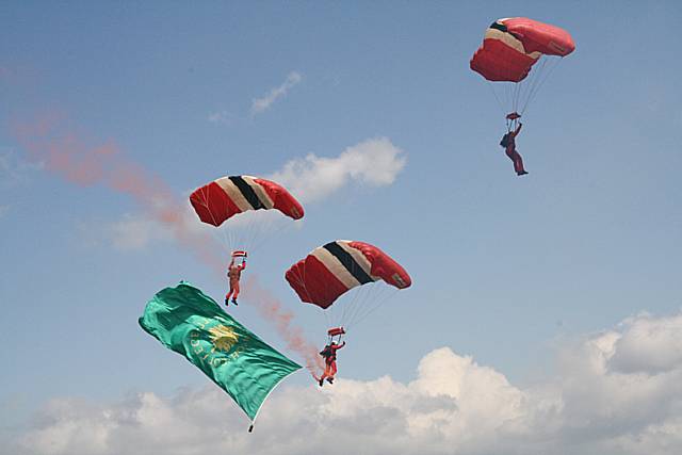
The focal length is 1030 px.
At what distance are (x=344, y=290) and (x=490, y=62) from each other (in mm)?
9558

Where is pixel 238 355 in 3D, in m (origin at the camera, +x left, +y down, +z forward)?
(3.16, 3.92, 31.56)

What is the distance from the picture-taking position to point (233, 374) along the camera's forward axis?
31.0 metres

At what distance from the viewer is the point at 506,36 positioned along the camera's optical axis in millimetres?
34875

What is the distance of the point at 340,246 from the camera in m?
32.8

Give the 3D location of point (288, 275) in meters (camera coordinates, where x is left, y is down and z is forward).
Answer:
(1.74, 1.58, 33.97)

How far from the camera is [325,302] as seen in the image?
110ft

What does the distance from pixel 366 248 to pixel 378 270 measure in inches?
31.0

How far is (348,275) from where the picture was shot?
3281cm

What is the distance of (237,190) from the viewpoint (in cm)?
3391

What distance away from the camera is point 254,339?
31812 millimetres

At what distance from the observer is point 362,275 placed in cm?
3272

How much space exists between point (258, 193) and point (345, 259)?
370cm

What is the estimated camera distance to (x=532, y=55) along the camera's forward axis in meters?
34.9

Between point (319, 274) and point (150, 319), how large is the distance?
551 centimetres

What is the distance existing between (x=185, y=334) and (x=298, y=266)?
14.2ft

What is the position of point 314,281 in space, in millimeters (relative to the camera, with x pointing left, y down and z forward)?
(846, 1762, 33344)

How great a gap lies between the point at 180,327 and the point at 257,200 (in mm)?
4906
